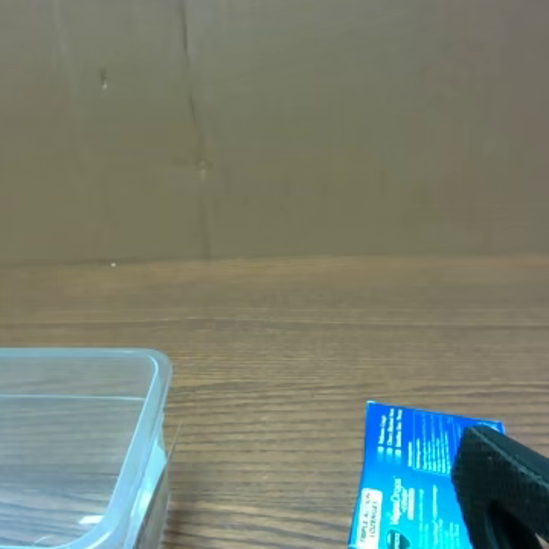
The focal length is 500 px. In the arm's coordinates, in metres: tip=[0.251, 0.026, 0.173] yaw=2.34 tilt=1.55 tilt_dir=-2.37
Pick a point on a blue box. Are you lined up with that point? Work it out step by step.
Blue box: pixel (417, 473)
Spot straight below the gripper: below the picture
Error right in the picture ≈ 0.100 m
Error up in the picture ≈ 0.127 m
Picture right, in the arm's axes = (cos(yaw), sin(yaw)) = (cos(2.34), sin(2.34)) = (-0.696, 0.718)
Picture up, in the arm's axes = (-sin(yaw), cos(yaw)) = (-0.718, -0.696)
Move = error right * picture right + error up * picture up = 0.100 * (-0.696, 0.718) + 0.127 * (-0.718, -0.696) = (-0.161, -0.017) m
New position = tip + move = (0.251, 0.026) + (-0.161, -0.017) = (0.090, 0.009) m
Distance to move = sqrt((-0.161)^2 + (-0.017)^2) = 0.162 m
Lined up (within 0.02 m)? 0.162 >= 0.02, so no
